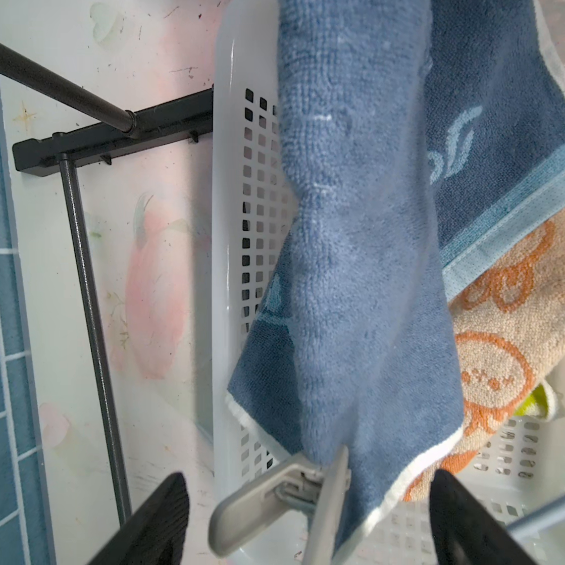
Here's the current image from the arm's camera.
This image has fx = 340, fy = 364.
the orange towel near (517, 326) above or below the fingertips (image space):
above
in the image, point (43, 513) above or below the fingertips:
below
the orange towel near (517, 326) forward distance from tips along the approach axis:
0.091 meters
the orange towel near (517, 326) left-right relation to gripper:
right
